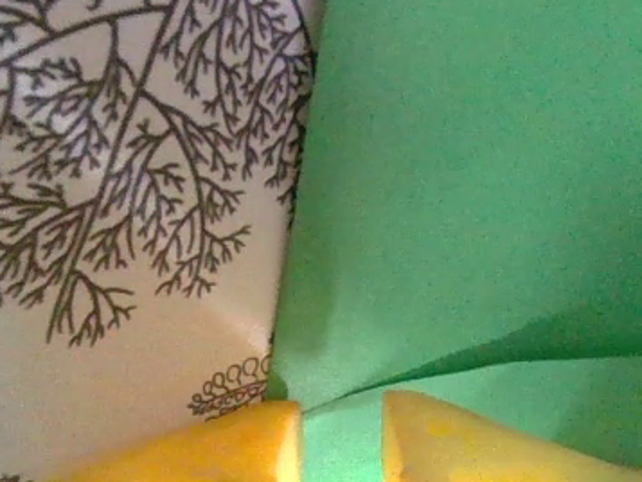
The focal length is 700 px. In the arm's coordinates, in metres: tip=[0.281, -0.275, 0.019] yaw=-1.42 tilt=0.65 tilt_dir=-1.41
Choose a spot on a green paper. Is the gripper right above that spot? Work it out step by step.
Green paper: at (558, 166)
Spot straight below the gripper: (329, 418)
Error right in the image: about 0.040 m
Error up in the image: about 0.027 m
Image right, in the arm's axes = (cos(yaw), sin(yaw)) = (cos(-1.42), sin(-1.42)) = (0.150, -0.989)
Image up, in the arm's axes = (-sin(yaw), cos(yaw)) = (0.989, 0.150)
Move = error right * image right + error up * image up = 0.040 * (0.150, -0.989) + 0.027 * (0.989, 0.150) = (0.033, -0.036) m
New position = tip + move = (0.281, -0.275) + (0.033, -0.036) = (0.314, -0.311) m
Length of the move = sqrt(0.033^2 + (-0.036)^2) = 0.049 m
Lined up (within 0.02 m)? 0.049 >= 0.02, so no
